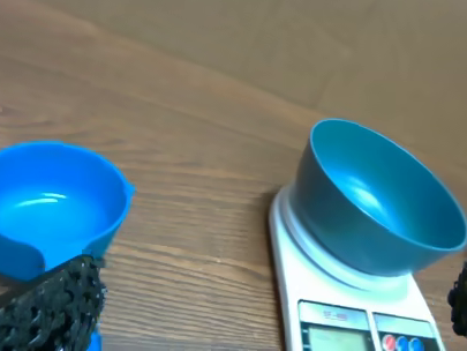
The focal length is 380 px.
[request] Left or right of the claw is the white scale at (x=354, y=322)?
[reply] right
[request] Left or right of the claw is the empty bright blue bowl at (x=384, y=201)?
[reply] right
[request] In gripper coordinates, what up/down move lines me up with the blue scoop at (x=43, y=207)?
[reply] 8.3 cm down
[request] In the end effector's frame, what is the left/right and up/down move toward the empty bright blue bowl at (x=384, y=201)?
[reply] 11.0 cm right and 17.1 cm down
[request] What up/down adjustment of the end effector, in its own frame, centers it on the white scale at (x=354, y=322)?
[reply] 18.8 cm down
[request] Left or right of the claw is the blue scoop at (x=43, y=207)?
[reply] left
